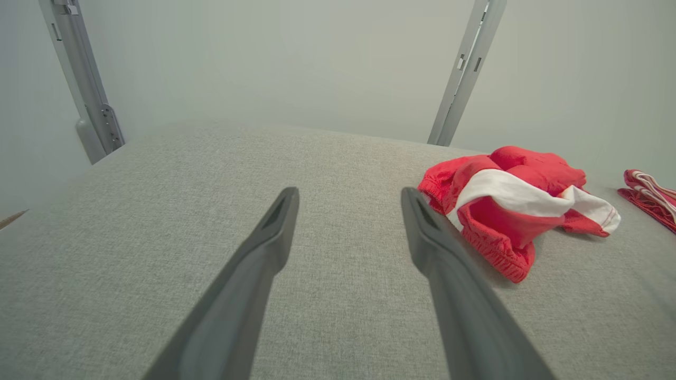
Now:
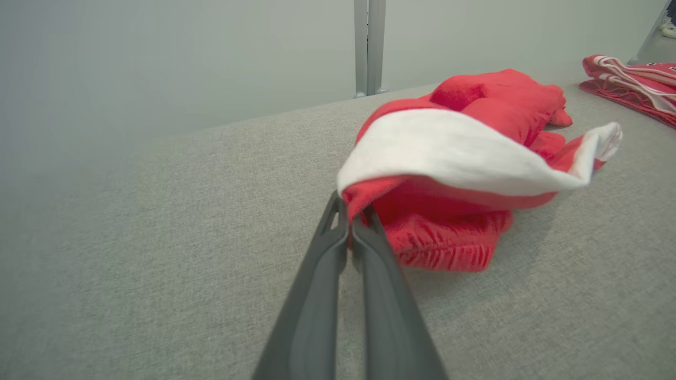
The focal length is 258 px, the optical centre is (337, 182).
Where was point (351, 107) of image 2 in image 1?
[427, 148]
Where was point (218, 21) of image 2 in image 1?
[346, 61]
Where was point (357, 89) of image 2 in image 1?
[429, 139]
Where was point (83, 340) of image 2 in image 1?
[254, 206]
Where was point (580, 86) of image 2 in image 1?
[617, 191]
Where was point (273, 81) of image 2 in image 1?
[366, 113]
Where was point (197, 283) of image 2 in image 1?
[320, 203]
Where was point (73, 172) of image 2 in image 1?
[235, 125]
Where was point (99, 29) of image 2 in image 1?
[267, 41]
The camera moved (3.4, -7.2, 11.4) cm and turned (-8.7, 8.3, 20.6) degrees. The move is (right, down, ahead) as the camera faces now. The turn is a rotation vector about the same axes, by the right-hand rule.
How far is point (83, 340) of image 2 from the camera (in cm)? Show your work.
Match in image 1: (254, 206)
Lens distortion: too large to triangulate
Estimated depth ≈ 14.3 cm
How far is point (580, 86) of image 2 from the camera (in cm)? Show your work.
Match in image 1: (617, 191)
Lens distortion: too large to triangulate
Estimated depth ≈ 34.9 cm
